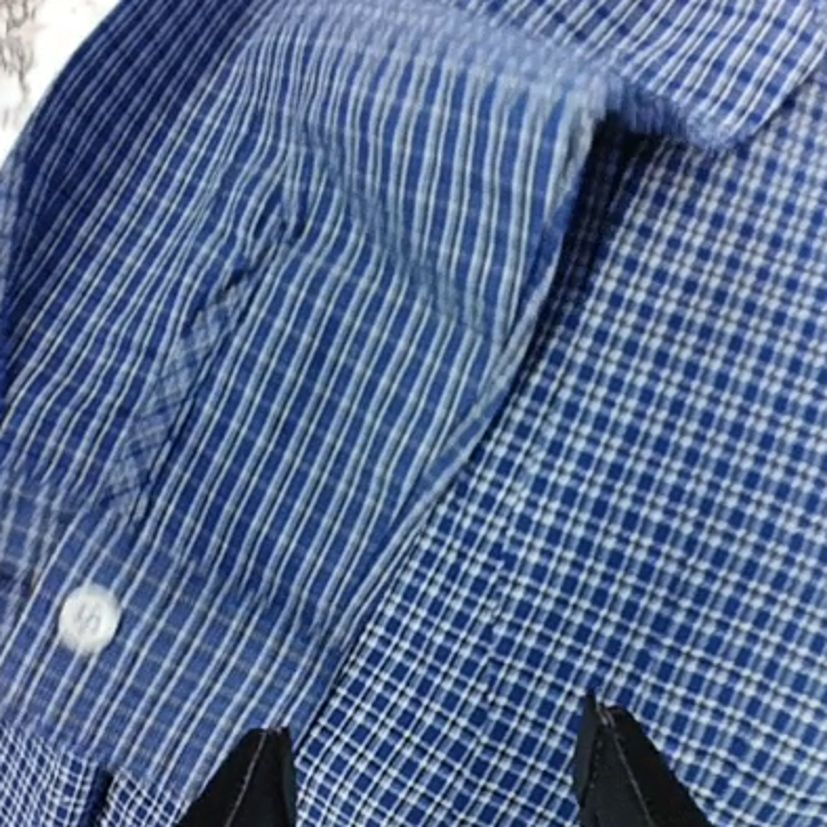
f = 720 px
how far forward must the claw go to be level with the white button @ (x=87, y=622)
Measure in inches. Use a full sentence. The along-axis distance from the fingertips to the white button @ (x=87, y=622) works out to 2.8 in.
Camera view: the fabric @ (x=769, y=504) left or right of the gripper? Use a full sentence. The fabric @ (x=769, y=504) lies to the gripper's right.
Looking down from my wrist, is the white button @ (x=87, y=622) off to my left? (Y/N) Y.
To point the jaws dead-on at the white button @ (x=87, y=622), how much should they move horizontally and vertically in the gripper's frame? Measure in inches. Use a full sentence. Aligning the claw with the white button @ (x=87, y=622) in the gripper's frame takes 3.5 in left and 1.8 in down.
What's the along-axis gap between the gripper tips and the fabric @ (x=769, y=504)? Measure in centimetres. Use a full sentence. The forward distance from the fingertips along the approach axis to the fabric @ (x=769, y=504) is 5.3 cm.
